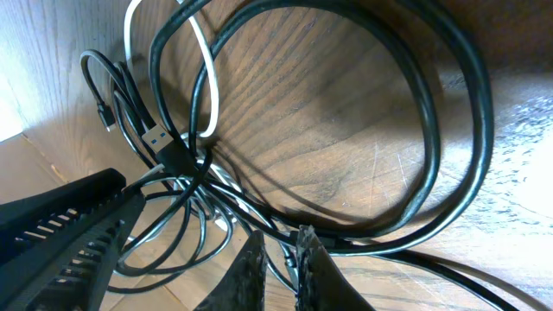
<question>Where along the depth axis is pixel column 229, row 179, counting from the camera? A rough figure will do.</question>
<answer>0.18 meters.</answer>
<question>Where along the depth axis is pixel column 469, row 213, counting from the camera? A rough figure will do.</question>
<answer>0.09 meters.</answer>
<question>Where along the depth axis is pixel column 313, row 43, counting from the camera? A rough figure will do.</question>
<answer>0.09 meters.</answer>
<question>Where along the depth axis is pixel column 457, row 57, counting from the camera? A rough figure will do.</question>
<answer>0.07 meters.</answer>
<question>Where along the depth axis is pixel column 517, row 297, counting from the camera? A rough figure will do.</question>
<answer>0.10 meters.</answer>
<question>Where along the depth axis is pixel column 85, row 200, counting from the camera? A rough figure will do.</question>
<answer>0.14 meters.</answer>
